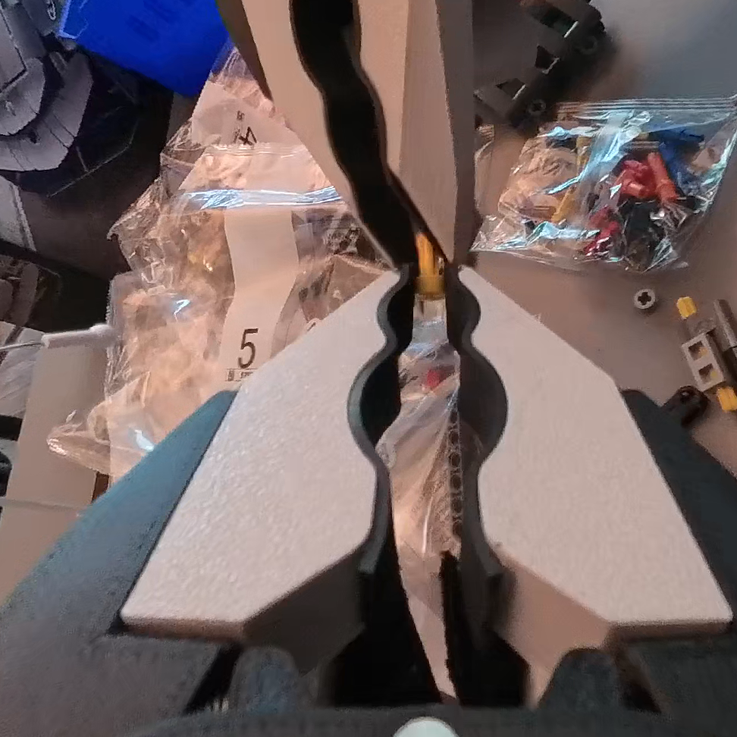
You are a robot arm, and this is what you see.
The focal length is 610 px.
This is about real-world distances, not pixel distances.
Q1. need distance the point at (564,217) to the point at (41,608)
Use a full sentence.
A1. The distance separating the point at (564,217) and the point at (41,608) is roughly 8.4 inches.

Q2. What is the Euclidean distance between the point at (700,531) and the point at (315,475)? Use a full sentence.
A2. The distance of the point at (700,531) from the point at (315,475) is about 1.9 inches.

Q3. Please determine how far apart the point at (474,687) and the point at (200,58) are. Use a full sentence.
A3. A straight line from the point at (474,687) to the point at (200,58) would be 19.1 inches long.

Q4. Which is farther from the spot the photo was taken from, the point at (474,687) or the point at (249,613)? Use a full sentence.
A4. Checking the point at (474,687) against the point at (249,613), the farther from the camera turns out to be the point at (474,687).

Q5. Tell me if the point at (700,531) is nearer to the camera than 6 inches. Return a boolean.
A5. true

